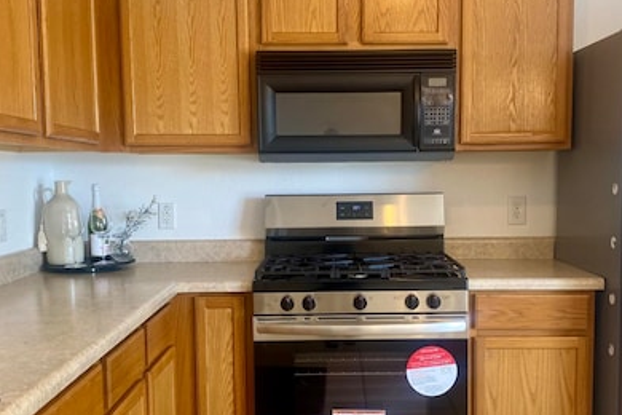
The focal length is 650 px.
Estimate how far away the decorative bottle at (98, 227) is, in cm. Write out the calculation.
Opposite edges: (96, 184), (96, 262)
True size ≈ 32.2 cm
Size in pixels = 262 - 184 = 78 px
Depth = focal length * true size / size in pixels = 650 * 32.2 / 78 = 268.3 cm
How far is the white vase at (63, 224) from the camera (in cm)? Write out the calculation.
Opposite edges: (59, 180), (66, 267)
True size ≈ 34.8 cm
Size in pixels = sqrt((66 - 59)^2 + (267 - 180)^2) = 87 px
Depth = focal length * true size / size in pixels = 650 * 34.8 / 87 = 260.0 cm
